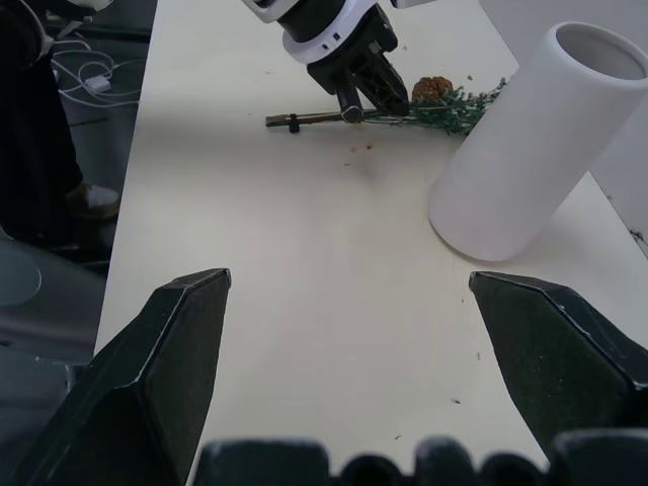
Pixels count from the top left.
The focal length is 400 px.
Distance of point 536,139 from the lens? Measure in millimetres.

215 mm

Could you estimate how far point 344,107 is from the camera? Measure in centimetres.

26.1 cm

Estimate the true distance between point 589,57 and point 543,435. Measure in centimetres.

22.5 cm

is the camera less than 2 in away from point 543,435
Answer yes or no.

No

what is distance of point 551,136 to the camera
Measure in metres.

0.210 m

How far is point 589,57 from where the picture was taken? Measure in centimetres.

21.7 cm

